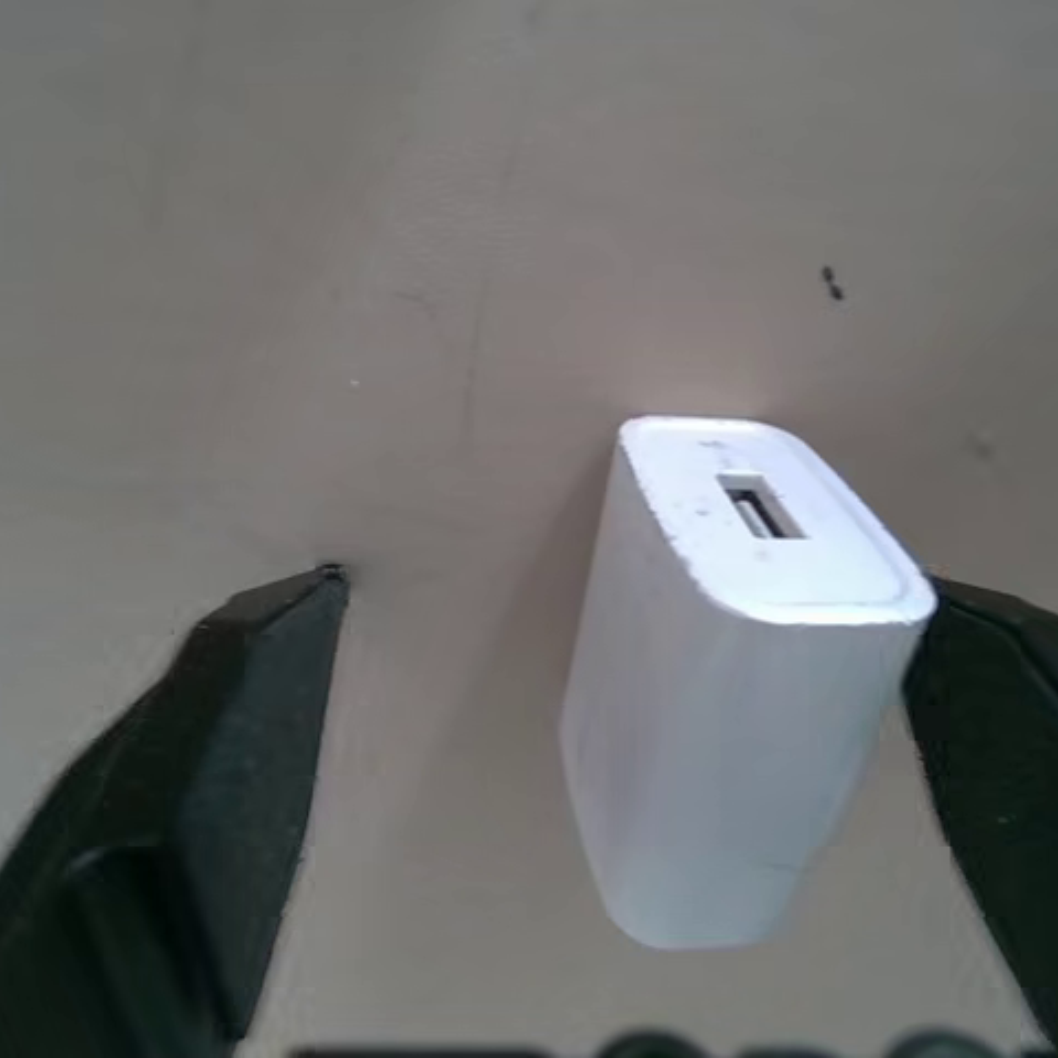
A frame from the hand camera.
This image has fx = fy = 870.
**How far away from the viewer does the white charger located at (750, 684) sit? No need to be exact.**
Roughly 8 centimetres.

